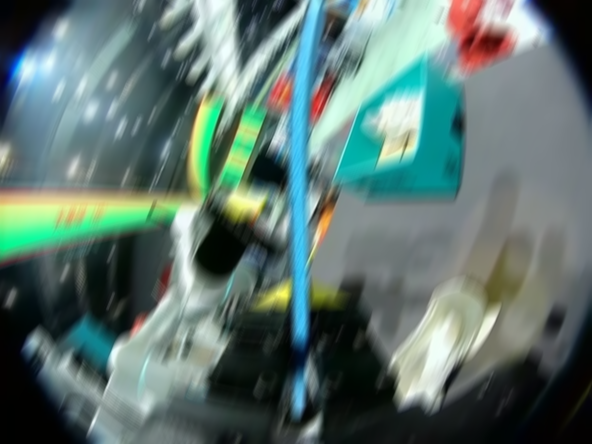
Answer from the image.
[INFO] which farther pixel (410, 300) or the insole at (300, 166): pixel (410, 300)
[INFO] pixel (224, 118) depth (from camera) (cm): 713
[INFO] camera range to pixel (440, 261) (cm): 28
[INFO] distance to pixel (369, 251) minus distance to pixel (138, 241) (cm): -520
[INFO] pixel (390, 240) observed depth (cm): 45
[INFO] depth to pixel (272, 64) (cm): 701
